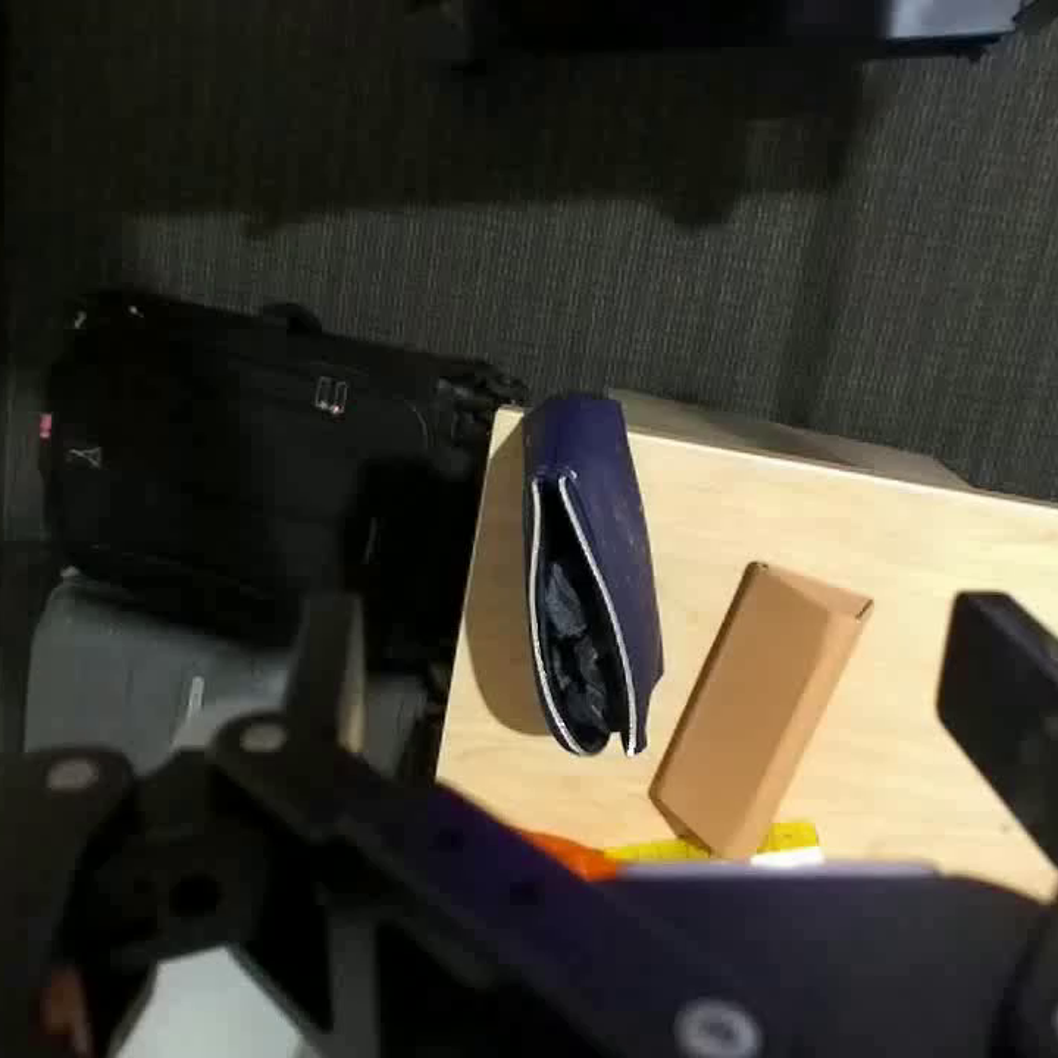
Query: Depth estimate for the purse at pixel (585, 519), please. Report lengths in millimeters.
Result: About 513 millimeters
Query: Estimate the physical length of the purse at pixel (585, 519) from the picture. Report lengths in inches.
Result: About 7.5 inches
